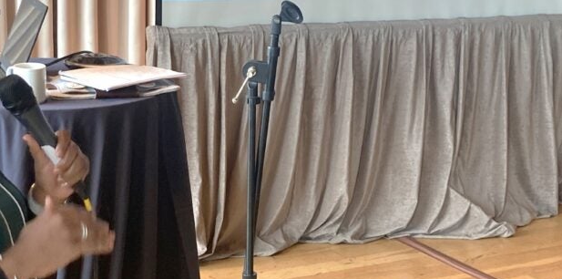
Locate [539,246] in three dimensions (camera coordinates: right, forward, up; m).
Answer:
(1.03, 3.72, -0.43)

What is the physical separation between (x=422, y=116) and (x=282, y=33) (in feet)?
2.40

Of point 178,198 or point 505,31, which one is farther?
point 505,31

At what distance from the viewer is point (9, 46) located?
228cm

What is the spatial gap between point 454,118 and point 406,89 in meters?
0.27

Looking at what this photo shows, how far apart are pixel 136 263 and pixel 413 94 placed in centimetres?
181

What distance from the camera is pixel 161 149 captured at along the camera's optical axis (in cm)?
223

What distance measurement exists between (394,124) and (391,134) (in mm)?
44

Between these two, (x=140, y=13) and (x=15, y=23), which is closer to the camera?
(x=15, y=23)

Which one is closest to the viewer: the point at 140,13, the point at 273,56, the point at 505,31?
the point at 273,56

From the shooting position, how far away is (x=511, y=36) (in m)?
3.87

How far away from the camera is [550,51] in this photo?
398 cm

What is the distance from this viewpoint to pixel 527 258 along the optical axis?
358 centimetres

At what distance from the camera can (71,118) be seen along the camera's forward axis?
201 centimetres

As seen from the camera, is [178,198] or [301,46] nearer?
[178,198]

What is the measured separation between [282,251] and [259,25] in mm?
878

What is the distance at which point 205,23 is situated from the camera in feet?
10.8

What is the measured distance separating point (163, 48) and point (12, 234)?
6.37 ft

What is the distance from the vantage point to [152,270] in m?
2.21

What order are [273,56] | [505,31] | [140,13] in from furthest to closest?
[505,31] → [140,13] → [273,56]

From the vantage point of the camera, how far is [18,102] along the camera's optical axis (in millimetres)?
1367

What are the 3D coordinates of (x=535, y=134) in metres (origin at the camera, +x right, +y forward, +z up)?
(1.11, 4.06, 0.02)

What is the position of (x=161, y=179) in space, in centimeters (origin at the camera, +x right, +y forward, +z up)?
(-30, 225, -10)
